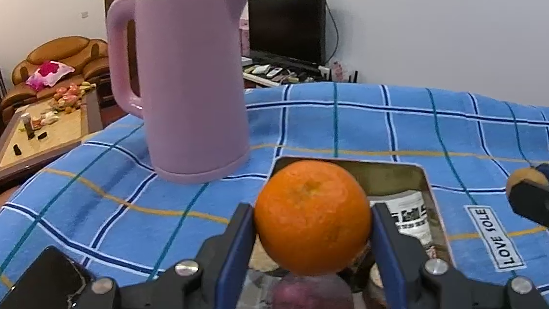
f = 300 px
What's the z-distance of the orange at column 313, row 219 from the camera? Approximately 100 mm.
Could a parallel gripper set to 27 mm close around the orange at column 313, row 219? No
